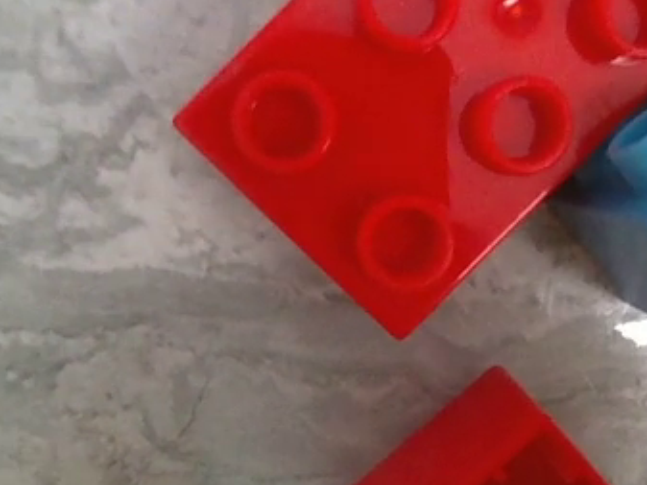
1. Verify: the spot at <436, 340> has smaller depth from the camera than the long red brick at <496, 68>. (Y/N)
N
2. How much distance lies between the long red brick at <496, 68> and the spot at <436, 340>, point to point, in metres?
0.038
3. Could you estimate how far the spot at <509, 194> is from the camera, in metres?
0.075
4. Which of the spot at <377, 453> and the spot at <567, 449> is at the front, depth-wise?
spot at <567, 449>
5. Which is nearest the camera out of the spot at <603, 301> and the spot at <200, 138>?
spot at <200, 138>
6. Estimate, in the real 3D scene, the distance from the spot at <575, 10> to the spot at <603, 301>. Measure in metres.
0.041
